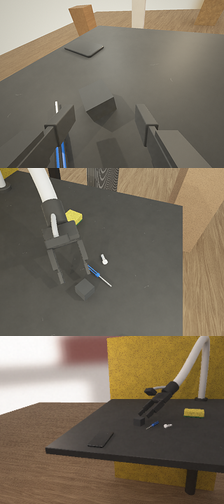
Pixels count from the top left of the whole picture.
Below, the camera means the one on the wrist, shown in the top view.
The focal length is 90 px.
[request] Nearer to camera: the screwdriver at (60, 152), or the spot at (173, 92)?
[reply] The screwdriver at (60, 152) is closest.
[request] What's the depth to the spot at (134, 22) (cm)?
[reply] The depth is 155.1 centimeters.
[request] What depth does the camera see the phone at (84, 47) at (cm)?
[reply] The camera is 31.0 centimeters from the phone at (84, 47).
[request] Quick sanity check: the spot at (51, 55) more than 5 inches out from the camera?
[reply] Yes
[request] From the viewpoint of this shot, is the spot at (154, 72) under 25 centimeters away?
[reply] Yes
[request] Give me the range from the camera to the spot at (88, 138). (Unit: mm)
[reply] The depth is 134 millimeters.
